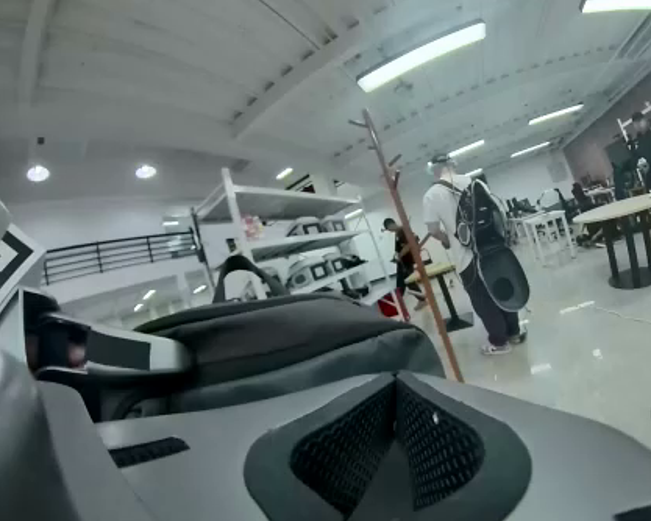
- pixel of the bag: column 266, row 331
